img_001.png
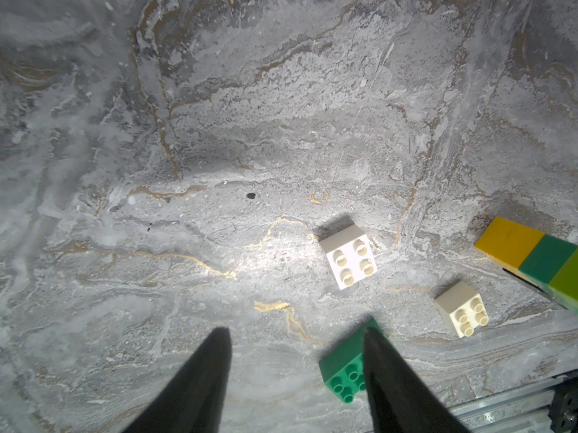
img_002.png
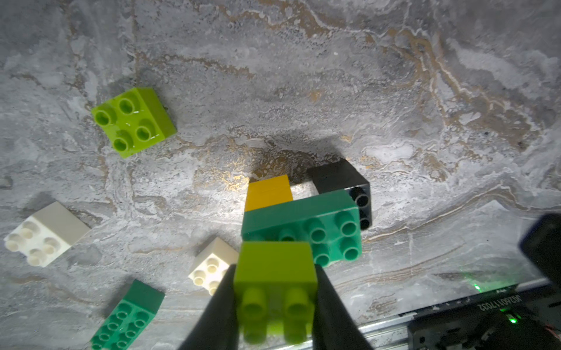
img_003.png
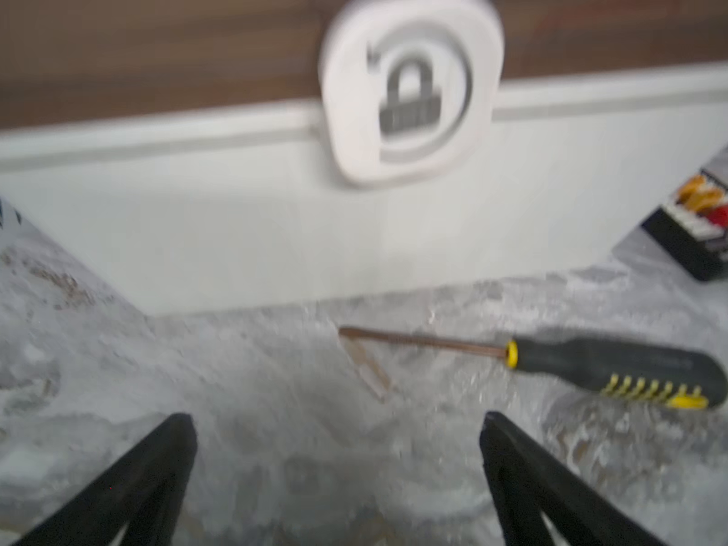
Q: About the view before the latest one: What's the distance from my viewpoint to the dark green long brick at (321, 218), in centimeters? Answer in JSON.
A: {"answer_cm": 9.6}
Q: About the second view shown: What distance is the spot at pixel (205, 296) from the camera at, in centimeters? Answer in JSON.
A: {"answer_cm": 19.6}
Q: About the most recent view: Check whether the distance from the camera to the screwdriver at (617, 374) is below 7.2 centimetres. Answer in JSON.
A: {"answer": false}
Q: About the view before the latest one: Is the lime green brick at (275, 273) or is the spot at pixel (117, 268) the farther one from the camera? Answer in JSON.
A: {"answer": "spot at pixel (117, 268)"}
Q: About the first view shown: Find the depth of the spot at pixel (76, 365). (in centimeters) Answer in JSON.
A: {"answer_cm": 18.6}
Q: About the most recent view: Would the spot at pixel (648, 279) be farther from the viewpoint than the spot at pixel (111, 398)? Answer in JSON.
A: {"answer": true}
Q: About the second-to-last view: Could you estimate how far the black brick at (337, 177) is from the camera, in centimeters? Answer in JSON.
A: {"answer_cm": 13.5}
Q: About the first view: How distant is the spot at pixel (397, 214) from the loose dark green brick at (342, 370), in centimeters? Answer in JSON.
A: {"answer_cm": 13.0}
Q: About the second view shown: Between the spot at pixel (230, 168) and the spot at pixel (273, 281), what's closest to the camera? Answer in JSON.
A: {"answer": "spot at pixel (273, 281)"}
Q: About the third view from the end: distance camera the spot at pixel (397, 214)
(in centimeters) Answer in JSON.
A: {"answer_cm": 19.5}
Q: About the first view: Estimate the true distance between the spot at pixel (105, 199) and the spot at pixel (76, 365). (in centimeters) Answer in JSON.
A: {"answer_cm": 12.1}
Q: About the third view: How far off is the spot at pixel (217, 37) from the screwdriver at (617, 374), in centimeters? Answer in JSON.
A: {"answer_cm": 21.6}
